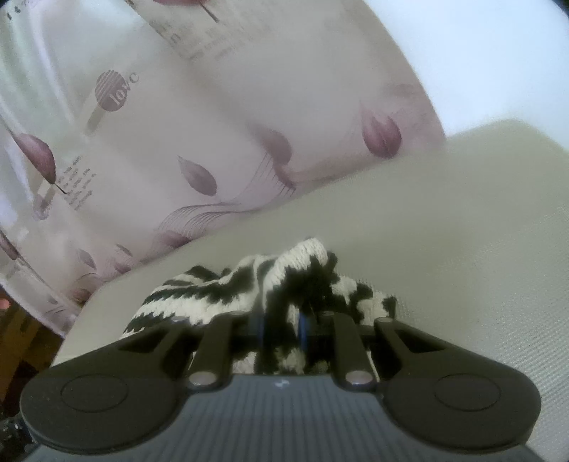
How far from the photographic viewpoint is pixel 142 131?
15.21 inches

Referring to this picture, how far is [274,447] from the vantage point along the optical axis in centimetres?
3.9

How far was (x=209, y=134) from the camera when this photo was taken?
15.23 inches

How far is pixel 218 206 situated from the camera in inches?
18.85

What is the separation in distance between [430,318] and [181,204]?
1.477 feet

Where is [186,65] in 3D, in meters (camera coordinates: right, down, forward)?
(-0.137, -0.249, 0.311)

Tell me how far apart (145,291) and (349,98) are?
0.49 meters

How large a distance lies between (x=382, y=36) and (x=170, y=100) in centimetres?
32.3

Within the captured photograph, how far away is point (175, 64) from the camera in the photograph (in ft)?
1.02

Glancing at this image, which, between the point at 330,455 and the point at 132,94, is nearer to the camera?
the point at 330,455

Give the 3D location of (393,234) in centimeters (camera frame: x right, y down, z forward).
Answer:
(11.5, -0.2, 25.3)

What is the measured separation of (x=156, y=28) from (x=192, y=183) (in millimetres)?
277

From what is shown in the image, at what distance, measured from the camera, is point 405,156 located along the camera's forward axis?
0.34m

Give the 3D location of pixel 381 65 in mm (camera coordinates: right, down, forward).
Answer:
(133, -227, 281)

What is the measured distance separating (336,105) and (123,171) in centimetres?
39.5

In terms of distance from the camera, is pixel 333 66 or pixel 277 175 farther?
pixel 277 175

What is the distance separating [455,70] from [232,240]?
17.46 inches

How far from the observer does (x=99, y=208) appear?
0.46 m

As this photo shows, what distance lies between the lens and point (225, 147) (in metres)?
0.40

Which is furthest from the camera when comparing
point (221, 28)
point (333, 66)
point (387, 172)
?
point (387, 172)

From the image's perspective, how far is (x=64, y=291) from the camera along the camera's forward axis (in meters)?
0.69

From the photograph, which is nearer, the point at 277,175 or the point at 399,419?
the point at 399,419

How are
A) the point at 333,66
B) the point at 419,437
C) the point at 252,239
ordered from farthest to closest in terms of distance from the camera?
the point at 252,239
the point at 333,66
the point at 419,437
